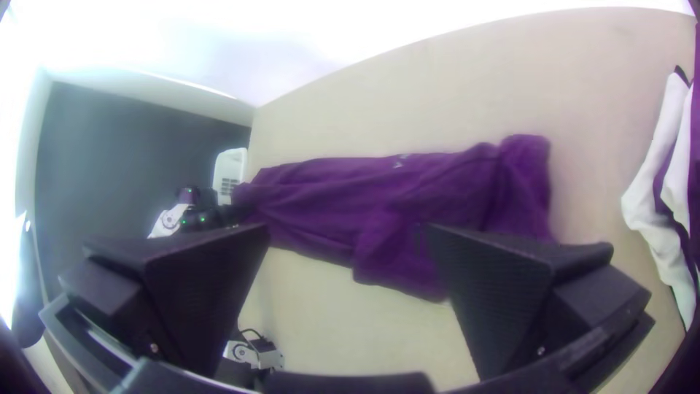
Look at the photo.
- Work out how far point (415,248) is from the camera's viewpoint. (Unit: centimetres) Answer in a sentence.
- Point (415,248) lies at roughly 28.6 cm from the camera.
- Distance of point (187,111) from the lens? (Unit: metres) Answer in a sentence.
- The camera is separated from point (187,111) by 1.371 m.
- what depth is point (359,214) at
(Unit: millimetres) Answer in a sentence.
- Point (359,214) sits 362 mm from the camera.
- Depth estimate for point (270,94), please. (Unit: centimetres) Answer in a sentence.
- From the lens, point (270,94) is about 94.7 cm away.
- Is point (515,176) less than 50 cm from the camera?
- Yes
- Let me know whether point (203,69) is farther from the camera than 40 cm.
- Yes
